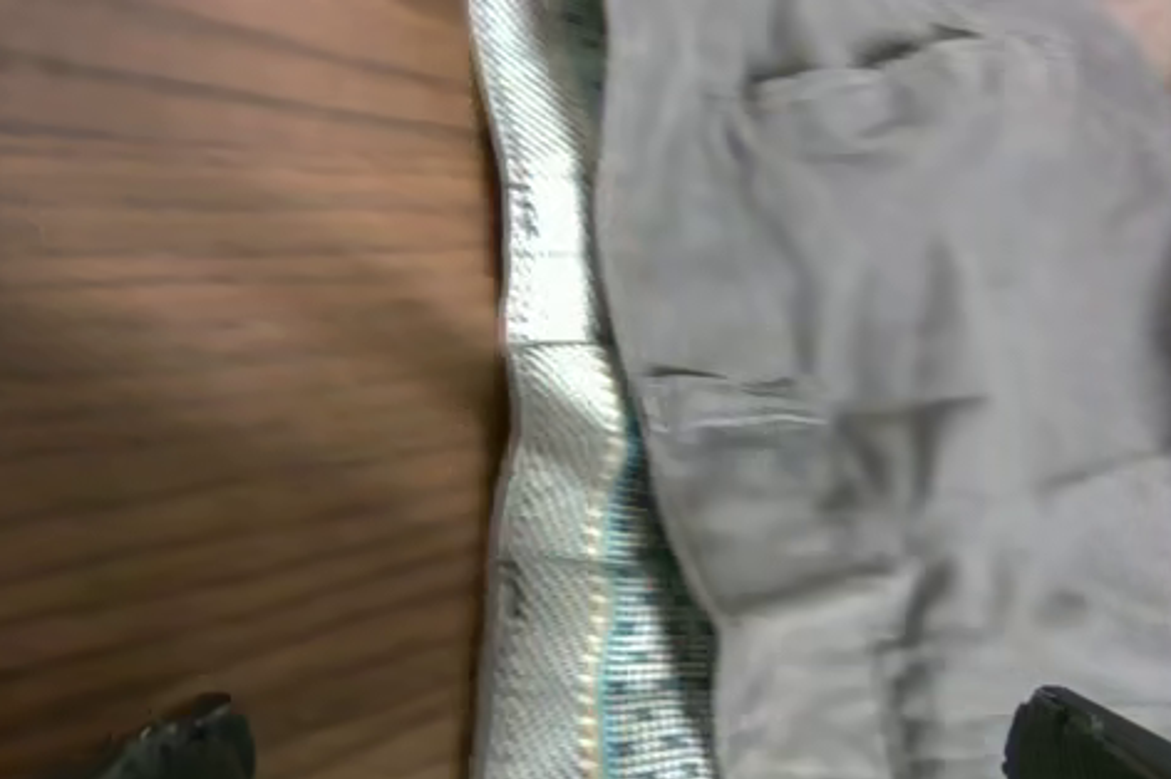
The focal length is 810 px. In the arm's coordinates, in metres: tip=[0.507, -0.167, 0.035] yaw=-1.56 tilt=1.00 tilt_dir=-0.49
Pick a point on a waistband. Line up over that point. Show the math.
Waistband: at (579, 618)
Going straight down, the gripper lands at: (480, 739)
Gap right in the image ≈ 0.015 m
Gap up in the image ≈ 0.019 m
Image right, in the arm's axes = (cos(yaw), sin(yaw)) = (cos(-1.56), sin(-1.56)) = (0.011, -1.000)
Image up, in the arm's axes = (-sin(yaw), cos(yaw)) = (1.000, 0.011)
Move = gap right × image right + gap up × image up = 0.015 × (0.011, -1.000) + 0.019 × (1.000, 0.011) = (0.019, -0.015) m
New position = tip + move = (0.507, -0.167) + (0.019, -0.015) = (0.526, -0.182) m
Distance to move = √(0.019² + (-0.015)²) = 0.024 m
Lined up before moving (within 0.02 m)? 0.024 ≥ 0.02, so no
